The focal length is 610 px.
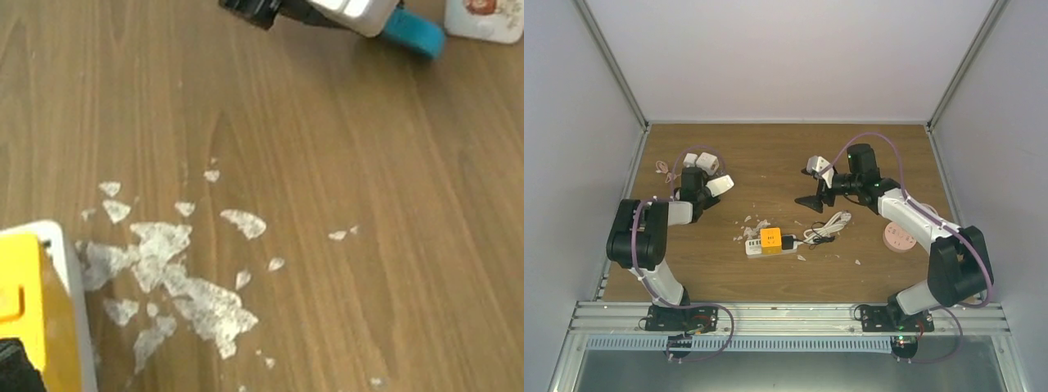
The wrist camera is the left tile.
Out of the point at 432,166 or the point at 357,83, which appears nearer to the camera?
the point at 432,166

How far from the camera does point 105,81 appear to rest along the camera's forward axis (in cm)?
41.9

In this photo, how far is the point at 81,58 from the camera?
43.4 centimetres

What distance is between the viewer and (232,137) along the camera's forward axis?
385 millimetres

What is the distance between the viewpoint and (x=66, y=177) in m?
0.371

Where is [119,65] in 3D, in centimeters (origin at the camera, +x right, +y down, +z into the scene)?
(-9.7, -9.1, 42.9)

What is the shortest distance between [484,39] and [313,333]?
10.32 inches

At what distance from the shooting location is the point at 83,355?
29.3cm

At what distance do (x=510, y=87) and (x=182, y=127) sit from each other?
8.88 inches

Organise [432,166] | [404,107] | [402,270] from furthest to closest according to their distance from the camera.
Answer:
[404,107] → [432,166] → [402,270]

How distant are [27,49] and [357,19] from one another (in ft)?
0.840

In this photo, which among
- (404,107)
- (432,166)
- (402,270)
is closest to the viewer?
(402,270)

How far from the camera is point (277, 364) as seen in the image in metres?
0.299

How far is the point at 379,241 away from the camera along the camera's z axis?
33.8 centimetres

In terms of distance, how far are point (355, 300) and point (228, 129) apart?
5.52 inches

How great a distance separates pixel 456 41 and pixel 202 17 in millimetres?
190

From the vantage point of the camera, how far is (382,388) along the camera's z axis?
0.289 metres

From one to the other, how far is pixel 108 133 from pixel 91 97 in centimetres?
3.6

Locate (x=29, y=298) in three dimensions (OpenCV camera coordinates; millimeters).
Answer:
(-80, 35, 222)

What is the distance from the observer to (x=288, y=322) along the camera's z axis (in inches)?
12.26

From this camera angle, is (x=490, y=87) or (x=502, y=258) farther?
(x=490, y=87)

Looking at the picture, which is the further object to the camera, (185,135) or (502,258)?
(185,135)

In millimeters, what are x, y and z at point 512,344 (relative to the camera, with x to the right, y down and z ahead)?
(125, 74, 299)
